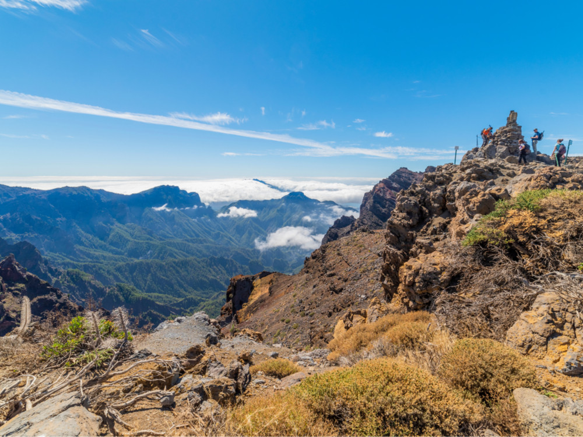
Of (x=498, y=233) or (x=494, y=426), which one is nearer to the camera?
(x=494, y=426)

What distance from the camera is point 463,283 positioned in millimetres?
7562

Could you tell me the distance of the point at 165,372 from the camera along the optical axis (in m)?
5.38

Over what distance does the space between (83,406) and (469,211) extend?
1212 cm

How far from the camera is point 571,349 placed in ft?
14.5

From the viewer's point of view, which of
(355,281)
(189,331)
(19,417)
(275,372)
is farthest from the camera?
(355,281)

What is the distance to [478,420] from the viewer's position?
3527mm

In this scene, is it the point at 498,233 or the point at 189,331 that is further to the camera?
the point at 189,331

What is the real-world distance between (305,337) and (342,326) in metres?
8.09

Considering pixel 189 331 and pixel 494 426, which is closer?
pixel 494 426

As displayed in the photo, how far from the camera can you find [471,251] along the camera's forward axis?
7953mm

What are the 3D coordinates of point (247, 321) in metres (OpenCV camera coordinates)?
(-5.90, 13.87, 33.19)

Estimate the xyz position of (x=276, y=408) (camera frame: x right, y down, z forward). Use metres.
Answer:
(-0.24, 3.07, 4.01)

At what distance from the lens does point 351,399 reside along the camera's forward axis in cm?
392

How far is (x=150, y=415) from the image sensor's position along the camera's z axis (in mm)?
4152

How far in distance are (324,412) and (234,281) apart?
44.1 m

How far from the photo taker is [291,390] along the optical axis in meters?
5.06

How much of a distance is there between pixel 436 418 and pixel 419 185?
40.9 ft

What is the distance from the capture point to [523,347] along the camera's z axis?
16.1ft

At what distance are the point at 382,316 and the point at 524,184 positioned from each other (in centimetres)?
779

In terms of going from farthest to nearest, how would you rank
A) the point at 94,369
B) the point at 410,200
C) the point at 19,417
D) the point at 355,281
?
the point at 355,281, the point at 410,200, the point at 94,369, the point at 19,417

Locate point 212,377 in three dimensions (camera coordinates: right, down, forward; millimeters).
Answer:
(-1879, 3778, 5891)

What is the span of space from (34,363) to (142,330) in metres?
4.40
